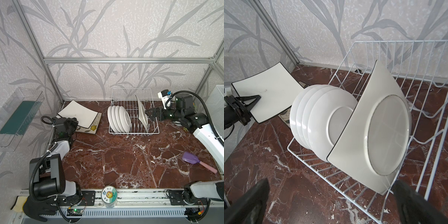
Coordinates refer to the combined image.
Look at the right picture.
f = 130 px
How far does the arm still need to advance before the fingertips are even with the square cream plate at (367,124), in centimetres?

12.7cm.

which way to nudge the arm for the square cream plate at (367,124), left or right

Right.

